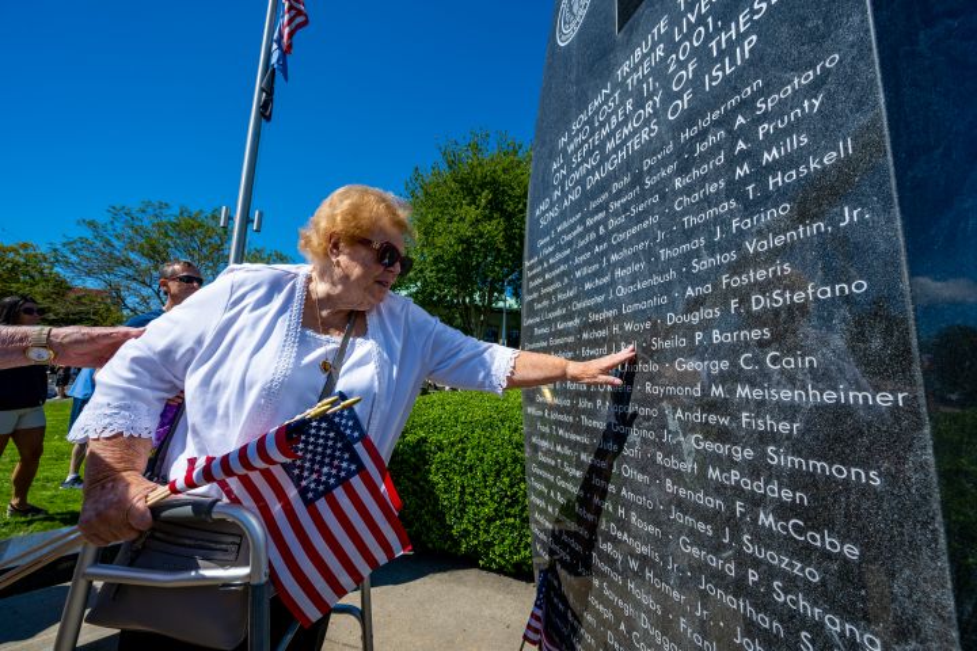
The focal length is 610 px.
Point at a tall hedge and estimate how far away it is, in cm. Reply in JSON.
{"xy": [466, 479], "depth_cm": 292.7}
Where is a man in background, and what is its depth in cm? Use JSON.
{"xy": [83, 385], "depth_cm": 330.7}
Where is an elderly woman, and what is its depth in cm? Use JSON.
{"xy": [291, 357], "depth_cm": 137.3}
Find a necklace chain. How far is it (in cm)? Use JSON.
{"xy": [316, 301], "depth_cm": 150.2}
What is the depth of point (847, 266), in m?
0.914
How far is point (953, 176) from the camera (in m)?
0.839
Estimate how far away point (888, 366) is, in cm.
85.9
